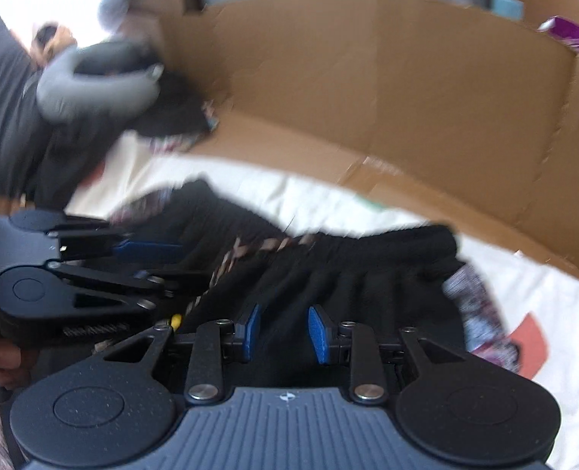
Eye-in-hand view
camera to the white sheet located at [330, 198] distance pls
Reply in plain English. Close to 10.7 in.
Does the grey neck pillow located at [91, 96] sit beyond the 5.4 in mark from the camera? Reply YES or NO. YES
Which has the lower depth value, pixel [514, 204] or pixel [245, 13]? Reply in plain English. The nearer one is pixel [514, 204].
